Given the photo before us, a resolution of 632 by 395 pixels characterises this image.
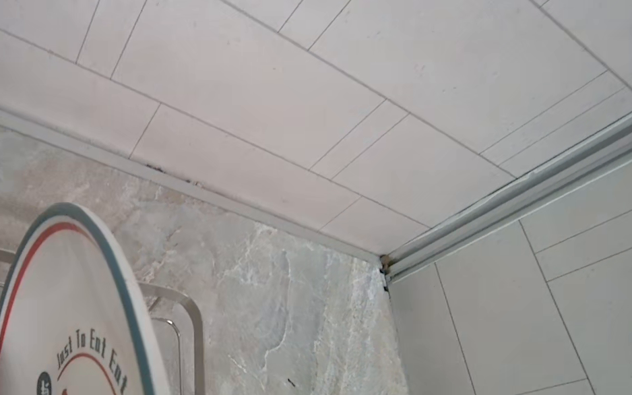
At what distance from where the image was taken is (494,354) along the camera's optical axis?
662 mm

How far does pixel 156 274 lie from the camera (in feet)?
1.470

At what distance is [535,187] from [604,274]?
12.1cm

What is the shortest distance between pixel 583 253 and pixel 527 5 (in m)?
0.286

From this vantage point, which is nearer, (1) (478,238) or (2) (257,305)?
(2) (257,305)

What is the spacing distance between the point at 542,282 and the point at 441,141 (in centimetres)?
20.8

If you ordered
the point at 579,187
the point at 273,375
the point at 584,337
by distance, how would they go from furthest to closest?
the point at 579,187, the point at 584,337, the point at 273,375

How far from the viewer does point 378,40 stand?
1.599 ft

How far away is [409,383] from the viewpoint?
0.715m

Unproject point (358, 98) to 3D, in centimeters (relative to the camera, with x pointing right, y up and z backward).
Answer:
(3.6, 9.6, -53.7)

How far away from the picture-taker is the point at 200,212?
1.757 ft

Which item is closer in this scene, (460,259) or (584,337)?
(584,337)

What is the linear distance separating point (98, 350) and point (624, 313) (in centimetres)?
60.3

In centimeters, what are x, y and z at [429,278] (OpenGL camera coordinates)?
(15.7, -11.8, -75.7)

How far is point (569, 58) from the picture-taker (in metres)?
0.559

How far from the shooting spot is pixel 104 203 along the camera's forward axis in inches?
17.41

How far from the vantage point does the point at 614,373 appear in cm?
57.6

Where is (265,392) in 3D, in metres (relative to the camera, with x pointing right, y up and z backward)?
(-0.054, -0.195, -0.473)

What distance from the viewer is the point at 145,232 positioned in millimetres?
464

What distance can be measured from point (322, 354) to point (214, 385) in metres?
0.169

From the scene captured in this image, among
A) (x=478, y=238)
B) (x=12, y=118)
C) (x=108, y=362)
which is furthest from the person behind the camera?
(x=478, y=238)

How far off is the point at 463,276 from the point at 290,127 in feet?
1.124

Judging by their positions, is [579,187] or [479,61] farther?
[579,187]
